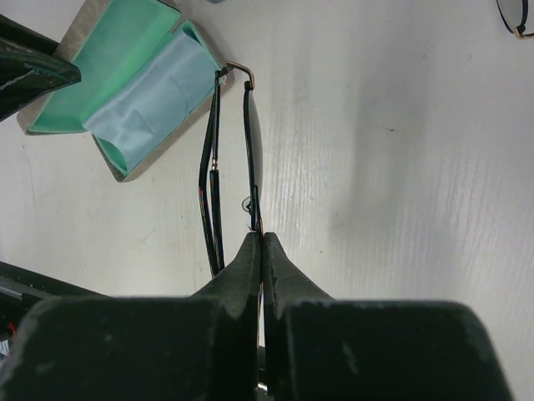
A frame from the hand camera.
**Question:** I'm curious how wide the pale blue cloth is. I need it in cm. No need to be exact. Leave out the unit.
**Answer:** 6

